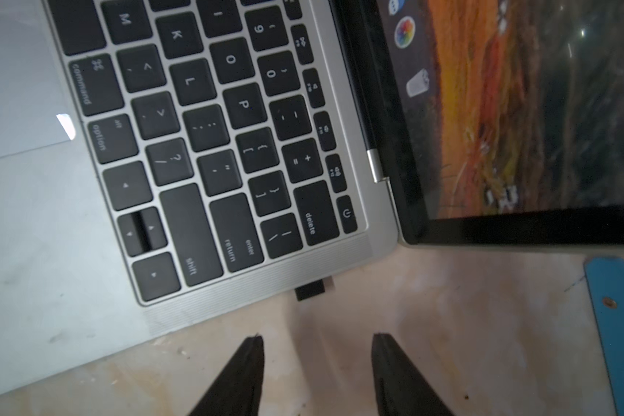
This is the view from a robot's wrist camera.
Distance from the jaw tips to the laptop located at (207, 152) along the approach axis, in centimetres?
4.9 cm
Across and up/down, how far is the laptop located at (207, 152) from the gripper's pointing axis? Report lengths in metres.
0.050 m to the left / 0.062 m up
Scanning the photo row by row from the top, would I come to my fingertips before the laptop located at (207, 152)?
no
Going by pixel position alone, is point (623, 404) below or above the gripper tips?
below
